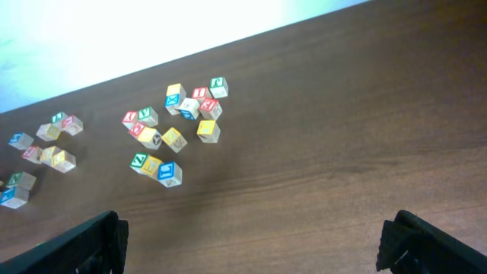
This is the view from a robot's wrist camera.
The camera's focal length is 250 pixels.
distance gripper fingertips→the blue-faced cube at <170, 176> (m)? 0.342 m
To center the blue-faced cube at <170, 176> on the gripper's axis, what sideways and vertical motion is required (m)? 0.122 m left and 0.161 m down
